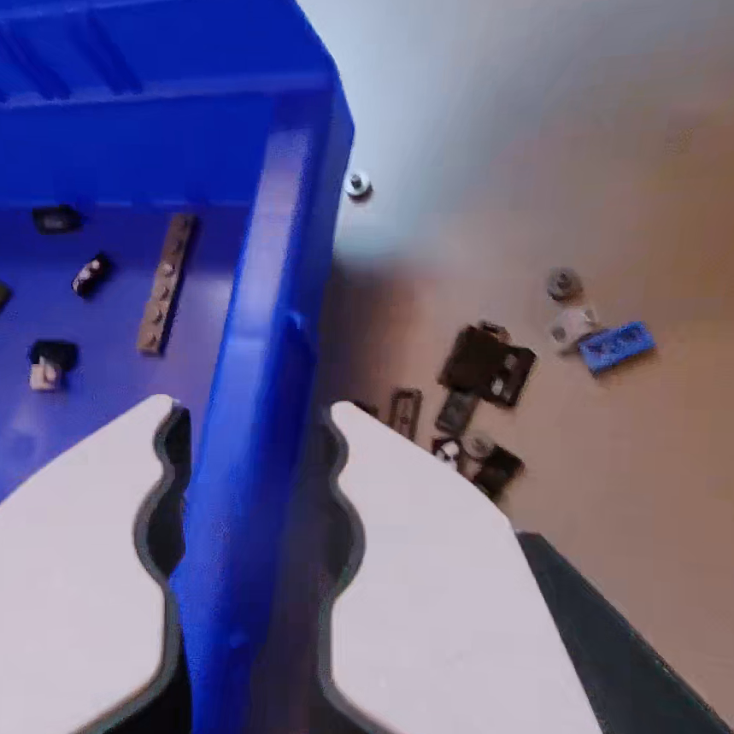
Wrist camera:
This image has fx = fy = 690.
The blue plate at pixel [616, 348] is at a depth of 19.1cm.
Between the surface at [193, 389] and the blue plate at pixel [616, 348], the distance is 12.2cm.
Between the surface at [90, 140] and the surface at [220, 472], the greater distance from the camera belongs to the surface at [90, 140].
